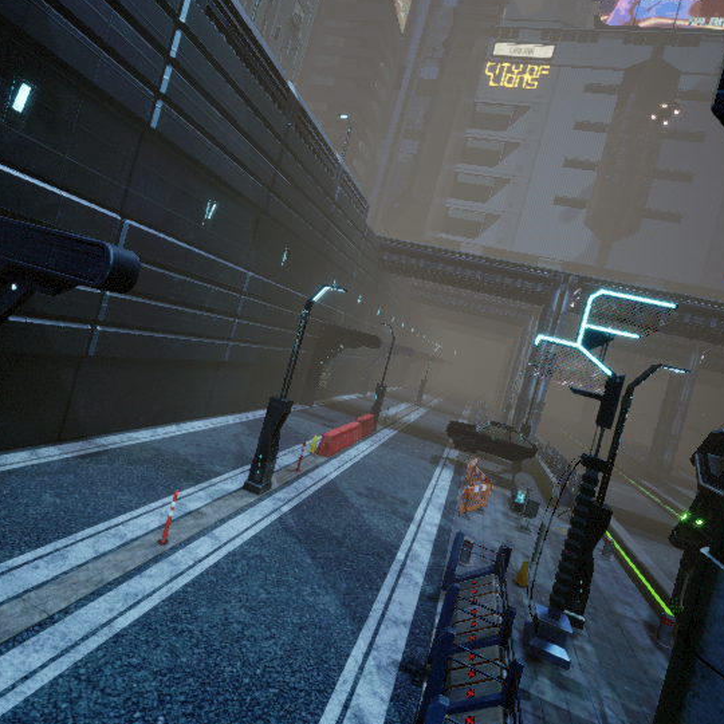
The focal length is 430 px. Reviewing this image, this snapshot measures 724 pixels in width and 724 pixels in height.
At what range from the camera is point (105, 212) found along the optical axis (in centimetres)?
997

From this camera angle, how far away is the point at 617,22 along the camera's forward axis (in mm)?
63116

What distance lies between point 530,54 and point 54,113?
80.1 m

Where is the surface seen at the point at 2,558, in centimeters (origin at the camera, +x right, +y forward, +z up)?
(-536, 650, -290)

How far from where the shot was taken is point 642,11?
62.2m

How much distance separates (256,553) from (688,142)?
79.8 m

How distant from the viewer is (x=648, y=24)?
6200 cm

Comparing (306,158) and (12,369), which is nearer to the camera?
(12,369)

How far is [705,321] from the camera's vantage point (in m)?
25.8

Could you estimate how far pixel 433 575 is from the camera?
963cm

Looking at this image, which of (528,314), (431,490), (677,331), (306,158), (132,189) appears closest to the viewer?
(132,189)

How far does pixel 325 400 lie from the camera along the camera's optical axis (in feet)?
94.2

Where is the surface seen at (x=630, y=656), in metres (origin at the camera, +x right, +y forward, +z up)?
(5.17, 8.71, -5.64)

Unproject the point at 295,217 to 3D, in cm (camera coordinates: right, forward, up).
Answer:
(-294, 1849, 638)

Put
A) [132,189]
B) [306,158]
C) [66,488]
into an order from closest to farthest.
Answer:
[66,488], [132,189], [306,158]

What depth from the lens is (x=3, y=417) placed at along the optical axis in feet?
30.9

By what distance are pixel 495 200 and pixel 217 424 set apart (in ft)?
212

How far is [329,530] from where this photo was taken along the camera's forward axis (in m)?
10.4

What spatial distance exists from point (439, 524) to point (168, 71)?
14.2m

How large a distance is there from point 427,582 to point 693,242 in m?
71.8

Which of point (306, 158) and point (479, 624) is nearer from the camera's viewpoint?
point (479, 624)

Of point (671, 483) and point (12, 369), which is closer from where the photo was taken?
point (12, 369)

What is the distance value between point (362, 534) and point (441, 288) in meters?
38.1
